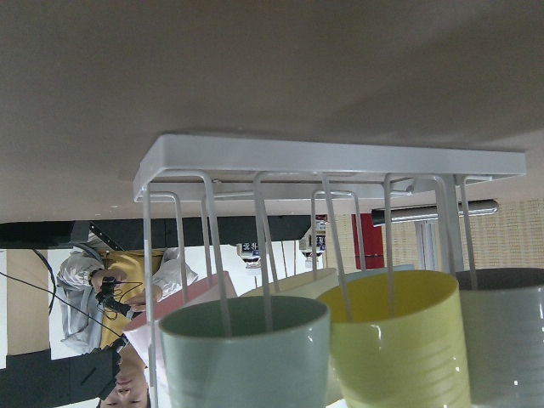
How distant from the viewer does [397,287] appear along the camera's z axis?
0.227 meters

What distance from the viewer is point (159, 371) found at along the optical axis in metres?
0.207

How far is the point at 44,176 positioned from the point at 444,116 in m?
0.216

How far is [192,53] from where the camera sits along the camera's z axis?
0.094 m

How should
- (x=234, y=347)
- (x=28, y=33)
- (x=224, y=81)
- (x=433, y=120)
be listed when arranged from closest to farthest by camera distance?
(x=28, y=33), (x=224, y=81), (x=234, y=347), (x=433, y=120)

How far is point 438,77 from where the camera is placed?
0.385 ft

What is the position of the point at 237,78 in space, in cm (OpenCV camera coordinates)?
(-1.0, -3.5, 11.0)

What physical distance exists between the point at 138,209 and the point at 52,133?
12.36 inches

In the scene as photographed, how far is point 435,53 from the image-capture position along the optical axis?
10.2cm

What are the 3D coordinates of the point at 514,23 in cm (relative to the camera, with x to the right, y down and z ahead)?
(5.4, -4.1, 8.8)

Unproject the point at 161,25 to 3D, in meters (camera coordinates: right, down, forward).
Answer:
(-0.023, -0.037, 0.080)

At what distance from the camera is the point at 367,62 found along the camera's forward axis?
10.4 cm

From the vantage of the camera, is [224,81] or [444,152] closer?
[224,81]

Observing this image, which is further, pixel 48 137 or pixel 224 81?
pixel 48 137

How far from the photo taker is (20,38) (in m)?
0.082

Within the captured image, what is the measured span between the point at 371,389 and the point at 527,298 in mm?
88

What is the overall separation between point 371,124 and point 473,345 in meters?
0.129

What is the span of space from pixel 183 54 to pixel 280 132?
7.6 cm

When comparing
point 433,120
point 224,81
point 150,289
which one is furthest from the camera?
point 150,289

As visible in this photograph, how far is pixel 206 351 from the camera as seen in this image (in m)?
0.140

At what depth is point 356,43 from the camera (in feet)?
0.308

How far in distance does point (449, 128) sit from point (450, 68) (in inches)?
2.87

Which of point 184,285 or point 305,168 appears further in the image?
point 184,285
